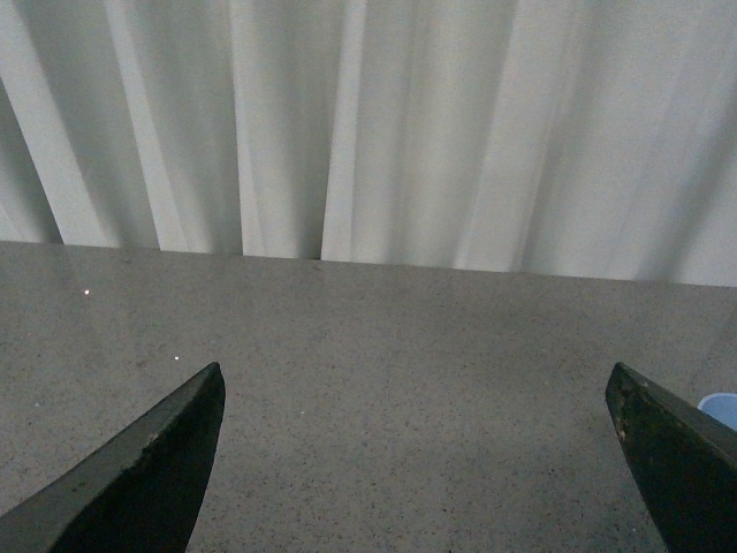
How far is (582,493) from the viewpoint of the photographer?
374mm

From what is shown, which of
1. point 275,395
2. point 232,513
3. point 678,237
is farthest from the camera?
point 678,237

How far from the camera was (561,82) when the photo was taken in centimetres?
53.8

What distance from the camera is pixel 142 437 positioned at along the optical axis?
74 millimetres

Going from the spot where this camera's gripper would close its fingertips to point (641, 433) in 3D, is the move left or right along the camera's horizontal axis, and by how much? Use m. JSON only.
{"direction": "right", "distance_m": 0.044}

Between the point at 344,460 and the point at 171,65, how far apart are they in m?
0.508

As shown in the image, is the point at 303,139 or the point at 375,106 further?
the point at 303,139

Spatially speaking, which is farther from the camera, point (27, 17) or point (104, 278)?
point (104, 278)

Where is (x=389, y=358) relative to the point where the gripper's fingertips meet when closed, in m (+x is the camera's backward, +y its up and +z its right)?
(-0.413, -0.063, 0.016)

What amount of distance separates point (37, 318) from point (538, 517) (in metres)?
0.601

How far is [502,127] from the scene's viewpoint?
1.859 ft

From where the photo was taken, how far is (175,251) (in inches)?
28.50

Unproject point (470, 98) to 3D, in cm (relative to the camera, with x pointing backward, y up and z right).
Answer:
(-56.9, 23.0, 12.7)

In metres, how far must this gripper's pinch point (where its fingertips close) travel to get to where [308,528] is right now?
0.298

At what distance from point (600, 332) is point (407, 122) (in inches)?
14.11

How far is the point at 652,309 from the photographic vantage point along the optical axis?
614mm

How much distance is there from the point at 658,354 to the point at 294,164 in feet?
1.683

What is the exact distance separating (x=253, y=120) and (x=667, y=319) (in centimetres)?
59.1

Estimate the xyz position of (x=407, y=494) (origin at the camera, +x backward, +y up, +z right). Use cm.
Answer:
(-37.1, -17.1, 3.2)

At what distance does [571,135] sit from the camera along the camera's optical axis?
22.75 inches

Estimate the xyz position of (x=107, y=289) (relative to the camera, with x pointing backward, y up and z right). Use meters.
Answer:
(-0.627, -0.009, -0.357)

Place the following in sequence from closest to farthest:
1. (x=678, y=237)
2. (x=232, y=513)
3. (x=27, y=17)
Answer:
(x=232, y=513) < (x=27, y=17) < (x=678, y=237)

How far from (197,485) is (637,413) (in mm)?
86

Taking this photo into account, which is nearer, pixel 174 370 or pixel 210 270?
pixel 174 370

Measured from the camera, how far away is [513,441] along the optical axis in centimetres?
41.9

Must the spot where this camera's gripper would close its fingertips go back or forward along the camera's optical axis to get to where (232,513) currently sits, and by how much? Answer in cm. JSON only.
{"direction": "forward", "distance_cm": 25.2}

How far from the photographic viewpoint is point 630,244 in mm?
649
